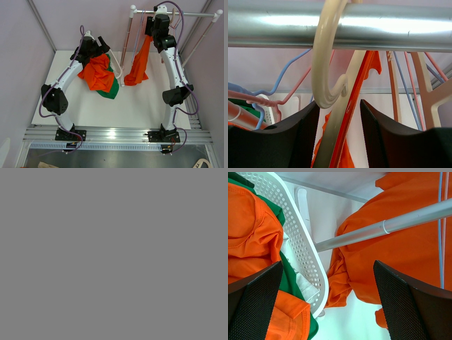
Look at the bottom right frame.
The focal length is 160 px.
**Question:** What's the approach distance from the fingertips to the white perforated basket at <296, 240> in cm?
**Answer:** Around 17 centimeters to go.

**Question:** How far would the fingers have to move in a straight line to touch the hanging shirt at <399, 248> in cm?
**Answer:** 25 centimeters, roughly.

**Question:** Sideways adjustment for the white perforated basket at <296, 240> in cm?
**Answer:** Should be 8 centimeters left.

